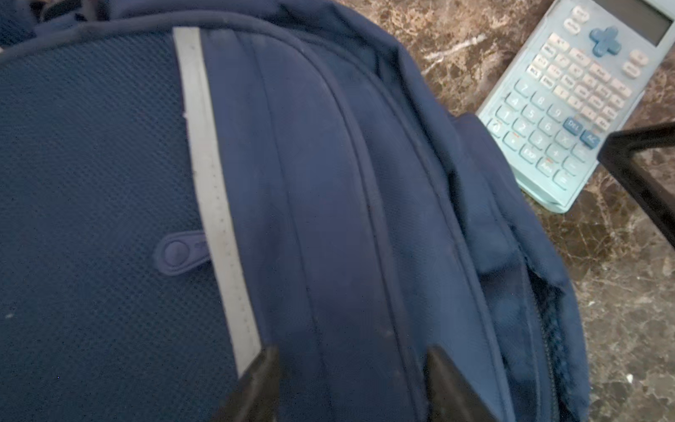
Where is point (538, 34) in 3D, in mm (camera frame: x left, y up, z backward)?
(-136, 111, -180)

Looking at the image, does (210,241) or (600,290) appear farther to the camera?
(600,290)

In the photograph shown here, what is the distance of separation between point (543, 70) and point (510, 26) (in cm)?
4.4

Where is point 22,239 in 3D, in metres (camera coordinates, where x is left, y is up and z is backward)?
(0.107, -0.009, -0.100)

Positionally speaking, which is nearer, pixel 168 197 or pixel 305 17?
pixel 168 197

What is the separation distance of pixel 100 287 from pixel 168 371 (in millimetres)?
36

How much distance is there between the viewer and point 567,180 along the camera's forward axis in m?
0.173

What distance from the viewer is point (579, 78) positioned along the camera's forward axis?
17.8 centimetres

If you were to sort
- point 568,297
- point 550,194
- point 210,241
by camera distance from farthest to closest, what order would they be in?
1. point 550,194
2. point 568,297
3. point 210,241

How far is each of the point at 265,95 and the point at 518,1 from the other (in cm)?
21.6

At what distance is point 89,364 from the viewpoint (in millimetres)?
98

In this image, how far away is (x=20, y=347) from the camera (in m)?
0.097

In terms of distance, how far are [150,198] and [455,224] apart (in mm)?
114

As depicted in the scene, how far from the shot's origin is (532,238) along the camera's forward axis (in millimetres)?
124

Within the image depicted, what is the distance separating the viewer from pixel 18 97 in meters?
0.105

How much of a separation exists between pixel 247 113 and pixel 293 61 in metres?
0.024

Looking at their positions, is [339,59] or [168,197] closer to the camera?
[168,197]

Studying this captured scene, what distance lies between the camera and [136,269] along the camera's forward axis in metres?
0.101

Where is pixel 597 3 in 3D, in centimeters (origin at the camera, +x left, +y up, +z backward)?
(-17.8, 13.2, -18.0)

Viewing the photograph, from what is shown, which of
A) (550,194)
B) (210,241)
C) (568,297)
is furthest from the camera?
(550,194)

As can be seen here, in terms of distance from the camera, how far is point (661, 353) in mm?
183

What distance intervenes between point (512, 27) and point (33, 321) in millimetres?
296

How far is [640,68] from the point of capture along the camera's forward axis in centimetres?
17.6
